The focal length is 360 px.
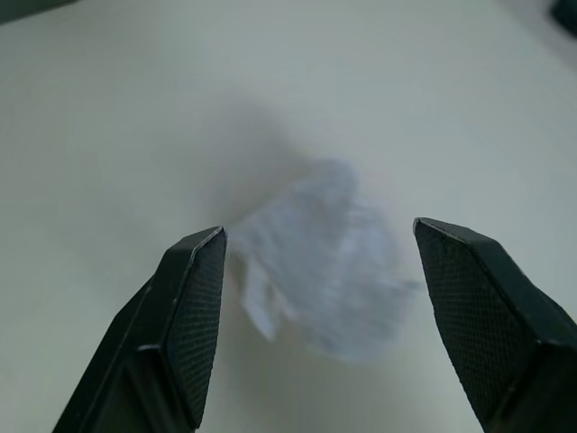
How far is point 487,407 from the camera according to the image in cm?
6.6

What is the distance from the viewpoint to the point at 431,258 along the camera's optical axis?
0.092 meters

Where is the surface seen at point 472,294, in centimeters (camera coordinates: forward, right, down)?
(7.0, 3.8, 1.6)

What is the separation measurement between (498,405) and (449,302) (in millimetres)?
23

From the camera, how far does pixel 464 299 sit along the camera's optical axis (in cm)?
7.4

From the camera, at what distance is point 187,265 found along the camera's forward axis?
0.231ft

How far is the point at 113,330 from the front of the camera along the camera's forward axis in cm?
6.0

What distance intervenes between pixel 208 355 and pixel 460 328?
0.054m

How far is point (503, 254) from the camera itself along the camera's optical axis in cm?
7.1

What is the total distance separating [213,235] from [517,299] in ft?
0.214

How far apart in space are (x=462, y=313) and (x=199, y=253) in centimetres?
5.7

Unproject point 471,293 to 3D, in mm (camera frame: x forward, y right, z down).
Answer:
(71, 38, 16)

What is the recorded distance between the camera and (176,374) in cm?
6.0

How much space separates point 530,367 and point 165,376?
0.060 meters

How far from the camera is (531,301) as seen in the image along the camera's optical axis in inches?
2.37

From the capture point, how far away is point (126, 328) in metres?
0.060

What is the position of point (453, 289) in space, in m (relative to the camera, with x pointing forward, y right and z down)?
(0.078, 0.038, 0.016)

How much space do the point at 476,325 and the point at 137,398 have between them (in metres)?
0.063
